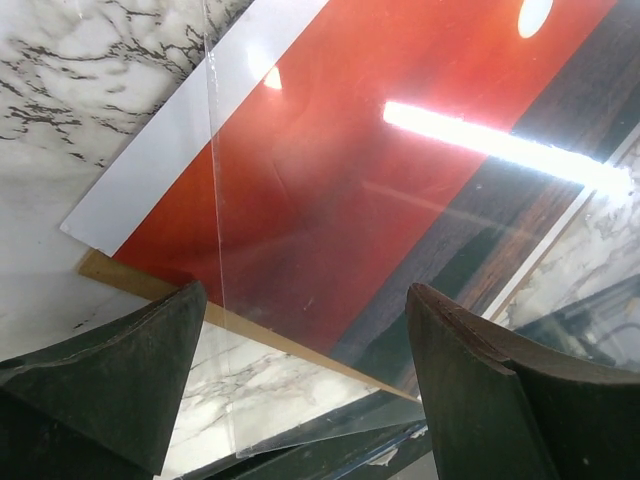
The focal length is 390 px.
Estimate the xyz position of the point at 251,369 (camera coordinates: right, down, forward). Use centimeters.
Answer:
(-3.6, 6.2, 19.5)

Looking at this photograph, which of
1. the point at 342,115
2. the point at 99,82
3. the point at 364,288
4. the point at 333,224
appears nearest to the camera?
the point at 99,82

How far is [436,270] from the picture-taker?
9.69 inches

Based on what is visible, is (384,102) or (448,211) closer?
(384,102)

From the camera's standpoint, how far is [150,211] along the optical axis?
5.06 inches

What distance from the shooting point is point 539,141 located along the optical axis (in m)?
0.245

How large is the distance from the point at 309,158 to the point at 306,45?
1.56 inches

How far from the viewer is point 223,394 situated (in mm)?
193

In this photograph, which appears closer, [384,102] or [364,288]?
[384,102]

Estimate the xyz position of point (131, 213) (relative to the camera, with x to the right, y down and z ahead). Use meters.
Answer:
(-0.062, -0.010, 0.125)

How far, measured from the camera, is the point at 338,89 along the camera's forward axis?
0.144 metres

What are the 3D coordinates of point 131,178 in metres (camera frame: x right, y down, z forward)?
(-0.059, -0.021, 0.121)

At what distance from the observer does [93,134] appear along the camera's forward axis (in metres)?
0.110

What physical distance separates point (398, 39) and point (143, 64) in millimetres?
93

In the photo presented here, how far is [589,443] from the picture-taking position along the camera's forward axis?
0.054 m

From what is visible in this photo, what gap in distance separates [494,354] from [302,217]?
99 millimetres

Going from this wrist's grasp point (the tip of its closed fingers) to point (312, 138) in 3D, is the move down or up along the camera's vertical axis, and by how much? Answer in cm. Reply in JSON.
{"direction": "up", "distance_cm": 5.9}

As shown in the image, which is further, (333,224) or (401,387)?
(401,387)

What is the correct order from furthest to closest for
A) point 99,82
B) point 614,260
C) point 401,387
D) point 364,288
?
point 614,260 → point 401,387 → point 364,288 → point 99,82

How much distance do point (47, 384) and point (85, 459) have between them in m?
0.021

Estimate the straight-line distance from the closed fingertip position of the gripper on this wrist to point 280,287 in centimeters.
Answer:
2.9

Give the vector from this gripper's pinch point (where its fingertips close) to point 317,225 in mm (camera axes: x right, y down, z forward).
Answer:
(4, -27, 21)

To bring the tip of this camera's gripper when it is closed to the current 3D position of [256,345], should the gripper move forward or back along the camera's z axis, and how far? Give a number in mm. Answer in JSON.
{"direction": "forward", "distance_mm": 39}

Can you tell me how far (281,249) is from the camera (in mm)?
165

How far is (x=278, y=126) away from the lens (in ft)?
0.453

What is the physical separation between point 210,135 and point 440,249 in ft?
0.519
